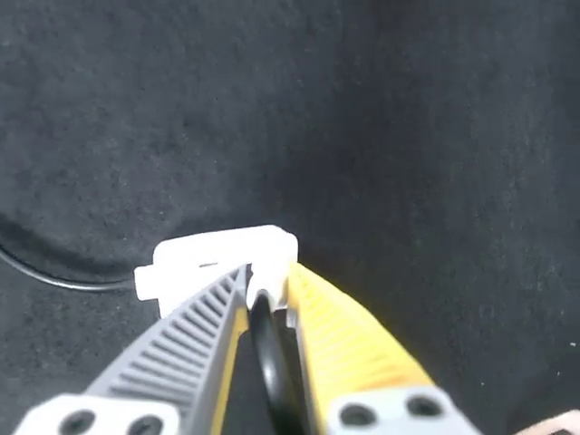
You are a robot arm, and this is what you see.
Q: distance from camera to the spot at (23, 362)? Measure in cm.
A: 15.6 cm.
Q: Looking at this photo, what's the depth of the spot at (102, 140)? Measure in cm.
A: 15.9 cm.
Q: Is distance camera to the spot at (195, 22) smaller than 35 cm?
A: Yep.
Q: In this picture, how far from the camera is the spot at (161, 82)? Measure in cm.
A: 16.2 cm.
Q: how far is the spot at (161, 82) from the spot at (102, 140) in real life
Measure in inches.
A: 1.3 in.
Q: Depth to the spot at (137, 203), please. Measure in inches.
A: 6.4 in.
